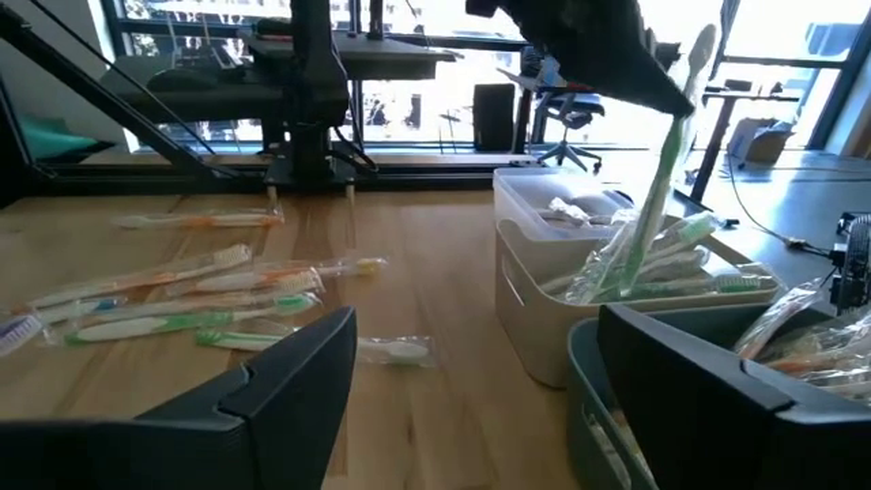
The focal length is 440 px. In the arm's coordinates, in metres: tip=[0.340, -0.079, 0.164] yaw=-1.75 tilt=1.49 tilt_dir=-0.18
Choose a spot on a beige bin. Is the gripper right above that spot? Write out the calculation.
Beige bin: at (539, 319)
Where the gripper would land: below the picture
Gap right in the picture ≈ 0.060 m
Gap up in the picture ≈ 0.162 m
Picture right, in the arm's axes = (cos(yaw), sin(yaw)) = (cos(-1.75), sin(-1.75)) = (-0.178, -0.984)
Picture up, in the arm's axes = (-sin(yaw), cos(yaw)) = (0.984, -0.178)
Move = gap right × picture right + gap up × picture up = 0.060 × (-0.178, -0.984) + 0.162 × (0.984, -0.178) = (0.149, -0.088) m
Goal = tip + move = (0.340, -0.079) + (0.149, -0.088) = (0.489, -0.167) m
Distance to move = √(0.149² + (-0.088)²) = 0.173 m
Lined up (within 0.02 m)? 0.173 ≥ 0.02, so no
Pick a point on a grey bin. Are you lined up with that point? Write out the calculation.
Grey bin: at (717, 324)
Where the gripper would land: below the picture
Gap right in the picture ≈ 0.179 m
Gap up in the picture ≈ 0.155 m
Picture right, in the arm's axes = (cos(yaw), sin(yaw)) = (cos(-1.75), sin(-1.75)) = (-0.178, -0.984)
Picture up, in the arm's axes = (-sin(yaw), cos(yaw)) = (0.984, -0.178)
Move = gap right × picture right + gap up × picture up = 0.179 × (-0.178, -0.984) + 0.155 × (0.984, -0.178) = (0.121, -0.204) m
Goal = tip + move = (0.340, -0.079) + (0.121, -0.204) = (0.461, -0.283) m
Distance to move = √(0.121² + (-0.204)²) = 0.237 m
Lined up (within 0.02 m)? 0.237 ≥ 0.02, so no
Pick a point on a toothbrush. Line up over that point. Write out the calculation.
Toothbrush: at (138, 327)
Where the gripper would land: below the picture
Gap right in the picture ≈ -0.248 m
Gap up in the picture ≈ 0.198 m
Picture right, in the arm's axes = (cos(yaw), sin(yaw)) = (cos(-1.75), sin(-1.75)) = (-0.178, -0.984)
Picture up, in the arm's axes = (-sin(yaw), cos(yaw)) = (0.984, -0.178)
Move = gap right × picture right + gap up × picture up = -0.248 × (-0.178, -0.984) + 0.198 × (0.984, -0.178) = (0.239, 0.209) m
Goal = tip + move = (0.340, -0.079) + (0.239, 0.209) = (0.579, 0.130) m
Distance to move = √(0.239² + 0.209²) = 0.317 m
Lined up before moving (within 0.02 m)? 0.317 ≥ 0.02, so no
